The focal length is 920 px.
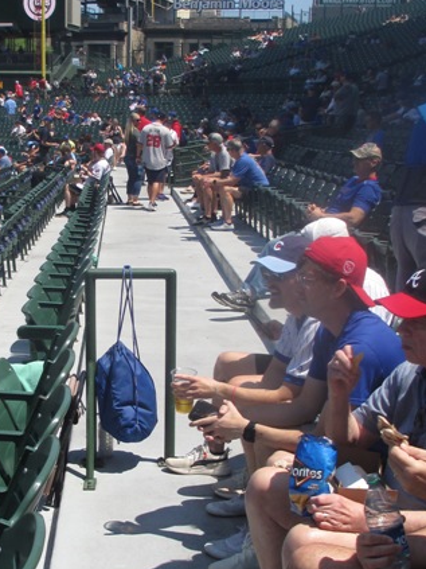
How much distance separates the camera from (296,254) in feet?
12.0

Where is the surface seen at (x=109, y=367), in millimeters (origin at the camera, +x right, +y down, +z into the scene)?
(-492, 396, 4326)

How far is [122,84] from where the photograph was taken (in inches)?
1440

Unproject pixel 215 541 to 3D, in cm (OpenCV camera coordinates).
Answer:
(1, 104, 368)

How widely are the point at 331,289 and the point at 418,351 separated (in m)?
0.63

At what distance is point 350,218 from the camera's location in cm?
664

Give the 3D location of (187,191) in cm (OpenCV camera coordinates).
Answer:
(-52, -186, 1857)

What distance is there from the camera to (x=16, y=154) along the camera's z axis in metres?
22.8

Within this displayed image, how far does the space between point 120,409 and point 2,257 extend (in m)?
4.92

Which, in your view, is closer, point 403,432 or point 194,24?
point 403,432

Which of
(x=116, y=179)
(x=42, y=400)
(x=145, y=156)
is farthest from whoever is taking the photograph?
(x=116, y=179)

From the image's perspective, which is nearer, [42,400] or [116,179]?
[42,400]

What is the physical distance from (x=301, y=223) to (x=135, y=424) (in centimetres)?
519

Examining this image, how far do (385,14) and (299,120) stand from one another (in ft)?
60.3

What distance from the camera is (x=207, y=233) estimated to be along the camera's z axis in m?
12.3

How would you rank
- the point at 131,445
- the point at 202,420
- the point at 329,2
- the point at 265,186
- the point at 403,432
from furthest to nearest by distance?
the point at 329,2 → the point at 265,186 → the point at 131,445 → the point at 202,420 → the point at 403,432

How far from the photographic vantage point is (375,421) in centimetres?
286

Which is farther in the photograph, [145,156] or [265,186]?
[145,156]

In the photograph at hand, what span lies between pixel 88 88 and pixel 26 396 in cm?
3282

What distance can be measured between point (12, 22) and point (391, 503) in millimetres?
37238

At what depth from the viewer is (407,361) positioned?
269 cm

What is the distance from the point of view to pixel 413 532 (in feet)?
7.62

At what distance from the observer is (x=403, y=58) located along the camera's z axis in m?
23.1
